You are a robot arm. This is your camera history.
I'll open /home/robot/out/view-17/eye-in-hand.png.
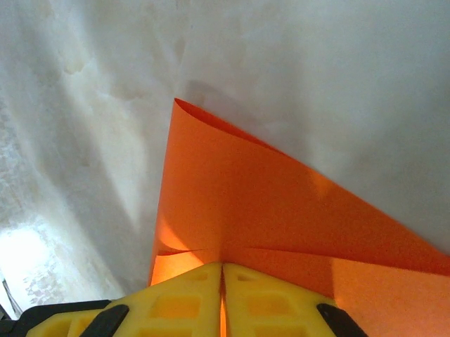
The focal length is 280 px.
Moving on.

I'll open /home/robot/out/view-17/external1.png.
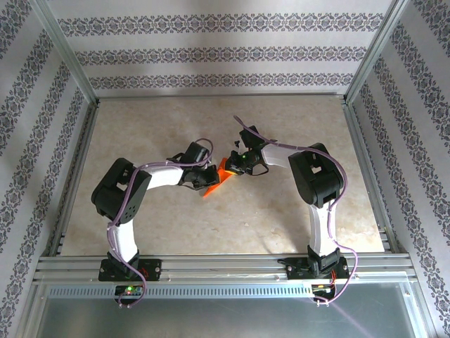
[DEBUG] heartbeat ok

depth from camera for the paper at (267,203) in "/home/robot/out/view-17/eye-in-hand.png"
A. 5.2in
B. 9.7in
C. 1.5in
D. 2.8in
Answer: D
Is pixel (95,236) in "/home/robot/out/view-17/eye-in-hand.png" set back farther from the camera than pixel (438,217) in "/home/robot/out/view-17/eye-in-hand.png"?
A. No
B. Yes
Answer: B
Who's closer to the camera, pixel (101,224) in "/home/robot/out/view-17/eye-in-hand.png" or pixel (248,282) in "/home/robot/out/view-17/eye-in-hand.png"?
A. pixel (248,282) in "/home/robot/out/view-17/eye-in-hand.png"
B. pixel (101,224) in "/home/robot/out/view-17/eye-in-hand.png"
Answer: A
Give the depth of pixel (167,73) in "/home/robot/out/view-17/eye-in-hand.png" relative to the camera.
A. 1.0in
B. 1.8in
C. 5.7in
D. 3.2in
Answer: D
